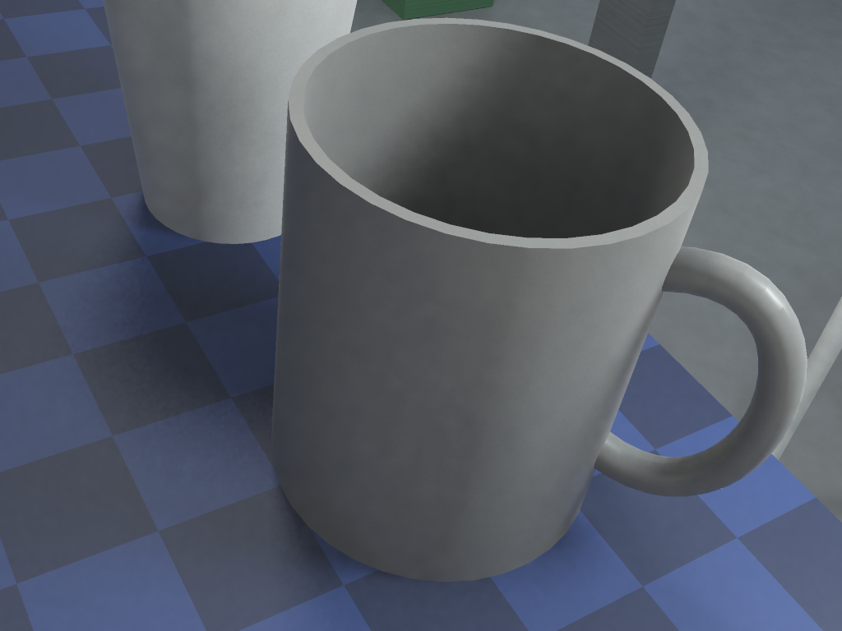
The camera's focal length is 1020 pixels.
Query: Between the mug located at column 482, row 336 and point column 473, row 468, what's the distance in cm? No need to be exact. Format: JSON
Result: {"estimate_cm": 4}
Query: Along the viewing direction, how far away is the mug located at column 482, row 336 in cm? No need to be exact. Format: JSON
Result: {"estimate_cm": 20}
Query: From this vantage point, how far off is point column 473, row 468 in cm? No need to be exact. Format: JSON
Result: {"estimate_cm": 23}
Query: need distance point column 571, row 269 to point column 177, row 541
[cm] No need to be exact. Format: JSON
Result: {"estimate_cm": 13}
Query: Point column 381, row 132 and point column 53, row 62: which is further from the camera? Format: JSON
Result: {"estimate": "point column 53, row 62"}
Query: Distance of point column 448, row 195 from the lens in cm? No need to be exact. Format: JSON
Result: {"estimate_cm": 28}
